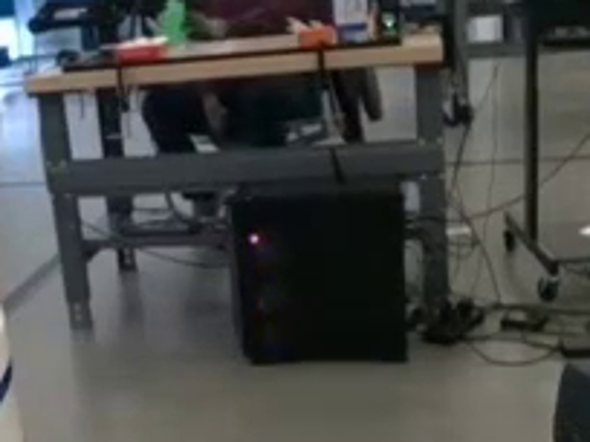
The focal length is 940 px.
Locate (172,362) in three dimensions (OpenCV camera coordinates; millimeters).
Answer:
(-312, 355, 2334)

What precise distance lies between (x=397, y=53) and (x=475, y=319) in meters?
0.707

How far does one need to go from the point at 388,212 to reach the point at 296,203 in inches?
8.69

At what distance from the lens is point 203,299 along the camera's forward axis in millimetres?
2767

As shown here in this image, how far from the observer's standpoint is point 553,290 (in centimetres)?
262.9

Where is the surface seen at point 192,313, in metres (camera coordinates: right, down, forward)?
(-0.298, 0.264, 2.665)

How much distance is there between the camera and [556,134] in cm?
435.4

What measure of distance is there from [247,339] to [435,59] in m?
0.837

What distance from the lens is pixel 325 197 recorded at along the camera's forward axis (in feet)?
7.517

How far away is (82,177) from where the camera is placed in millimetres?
2523

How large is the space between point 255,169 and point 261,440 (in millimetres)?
740

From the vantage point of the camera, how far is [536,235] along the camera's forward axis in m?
2.998

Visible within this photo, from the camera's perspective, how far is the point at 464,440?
1.933 m

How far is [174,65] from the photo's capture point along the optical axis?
2505 mm

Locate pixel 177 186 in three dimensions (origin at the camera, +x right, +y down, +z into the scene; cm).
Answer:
(-31.1, -8.9, 245.4)

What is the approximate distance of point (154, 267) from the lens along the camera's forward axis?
3091 mm
